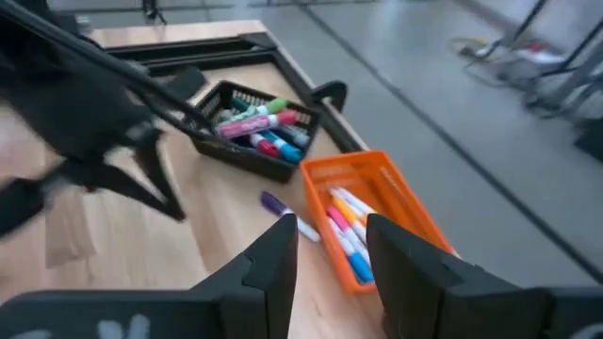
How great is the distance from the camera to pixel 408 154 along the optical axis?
5.760 ft

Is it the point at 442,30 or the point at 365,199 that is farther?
the point at 442,30

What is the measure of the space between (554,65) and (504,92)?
618mm

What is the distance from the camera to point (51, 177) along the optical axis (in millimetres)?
211

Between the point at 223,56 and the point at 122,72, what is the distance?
1.274 feet

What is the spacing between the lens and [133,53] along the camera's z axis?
1.628 ft

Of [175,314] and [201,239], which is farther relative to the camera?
[201,239]

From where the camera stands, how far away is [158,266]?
30.0cm

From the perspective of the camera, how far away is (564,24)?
310.4 cm

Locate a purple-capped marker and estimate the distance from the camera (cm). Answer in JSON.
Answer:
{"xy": [274, 203], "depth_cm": 36.0}

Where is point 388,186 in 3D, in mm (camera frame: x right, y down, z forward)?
(104, 19, 372)

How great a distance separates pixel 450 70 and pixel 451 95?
41.5 centimetres

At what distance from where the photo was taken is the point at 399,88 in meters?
2.22

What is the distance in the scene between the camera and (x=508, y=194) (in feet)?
5.48

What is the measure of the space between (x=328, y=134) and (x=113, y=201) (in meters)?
0.29

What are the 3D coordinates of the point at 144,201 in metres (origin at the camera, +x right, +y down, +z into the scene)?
(-0.127, 0.025, 0.245)

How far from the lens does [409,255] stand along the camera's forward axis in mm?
73

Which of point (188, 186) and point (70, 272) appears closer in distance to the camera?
point (70, 272)

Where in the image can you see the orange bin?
[381, 209]
